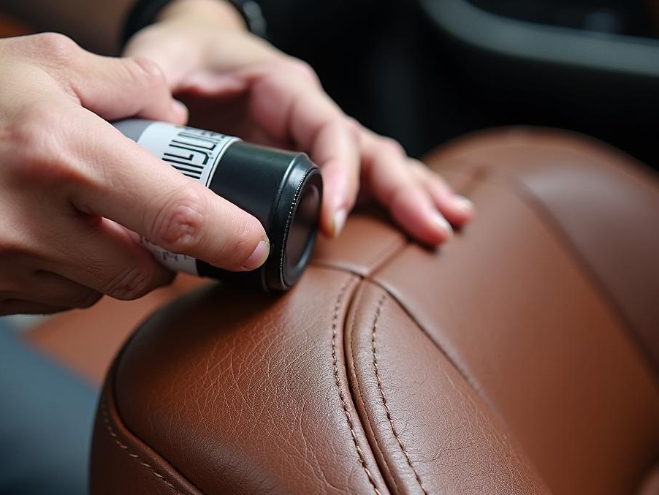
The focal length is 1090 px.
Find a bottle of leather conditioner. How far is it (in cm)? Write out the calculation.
Pixel: (248, 190)
Edge pixels: (128, 118), (311, 251)
Size in the image = √((311 - 128)² + (251 - 118)²) = 226 px
True size ≈ 8.2 cm
Depth = focal length × true size / size in the image = 1090 × 8.2 / 226 = 39.5 cm
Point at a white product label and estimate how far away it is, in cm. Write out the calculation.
Pixel: (186, 161)
Edge pixels: (174, 271), (189, 127)
Size in the image = √((189 - 174)² + (271 - 127)²) = 145 px
True size ≈ 5.3 cm
Depth = focal length × true size / size in the image = 1090 × 5.3 / 145 = 39.8 cm
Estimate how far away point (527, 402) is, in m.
0.440
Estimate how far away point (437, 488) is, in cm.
35.9
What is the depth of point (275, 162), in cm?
39.1
